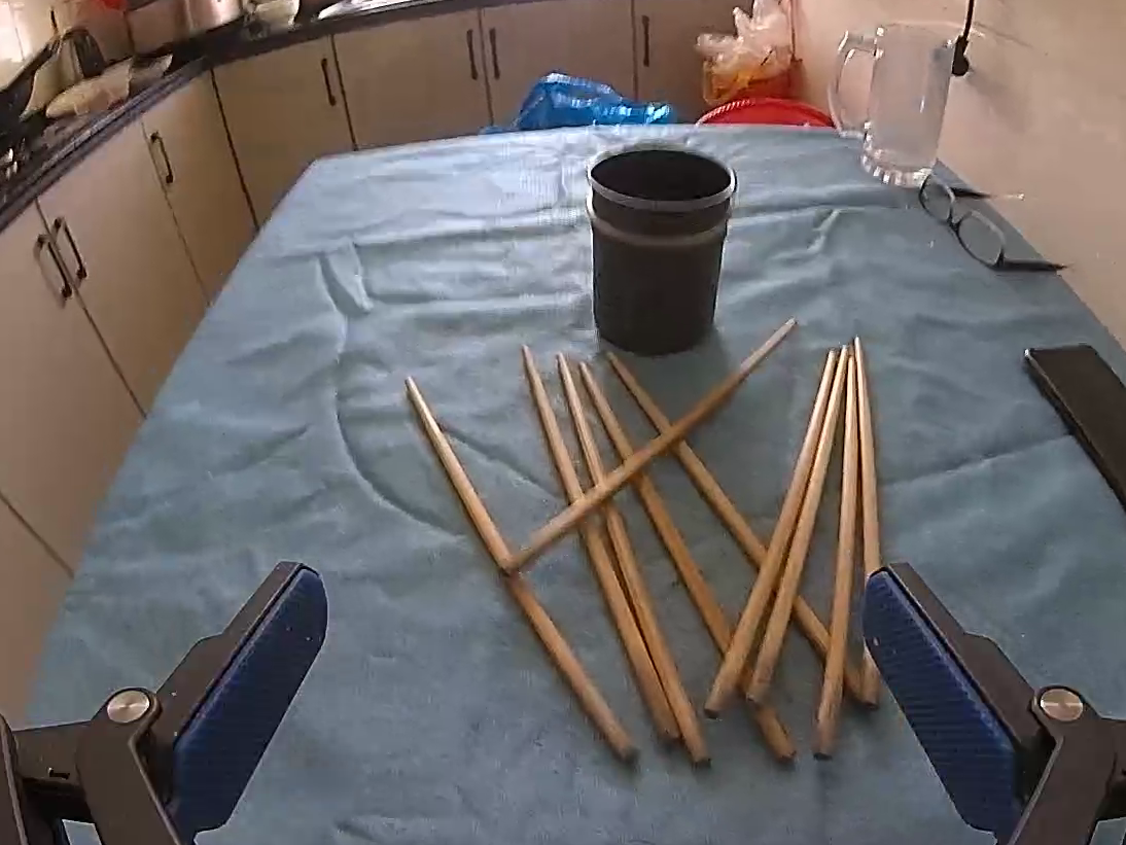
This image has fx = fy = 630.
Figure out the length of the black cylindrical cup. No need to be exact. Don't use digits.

Twelve centimetres.

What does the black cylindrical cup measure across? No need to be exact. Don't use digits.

Seven centimetres.

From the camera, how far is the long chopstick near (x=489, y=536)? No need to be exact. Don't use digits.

Twenty-seven centimetres.

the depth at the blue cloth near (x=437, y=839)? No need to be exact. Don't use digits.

Seventeen centimetres.

